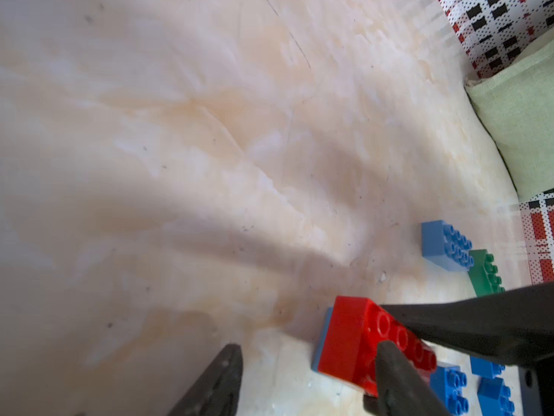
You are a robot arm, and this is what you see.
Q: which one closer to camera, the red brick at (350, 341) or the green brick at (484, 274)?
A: red brick
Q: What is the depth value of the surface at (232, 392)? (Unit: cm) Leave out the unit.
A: 8.7
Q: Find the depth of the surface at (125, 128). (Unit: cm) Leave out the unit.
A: 10.0
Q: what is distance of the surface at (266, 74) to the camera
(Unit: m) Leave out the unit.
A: 0.146
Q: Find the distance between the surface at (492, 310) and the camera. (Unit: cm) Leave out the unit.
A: 9.8
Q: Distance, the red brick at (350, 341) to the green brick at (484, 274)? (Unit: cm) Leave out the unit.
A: 26.5
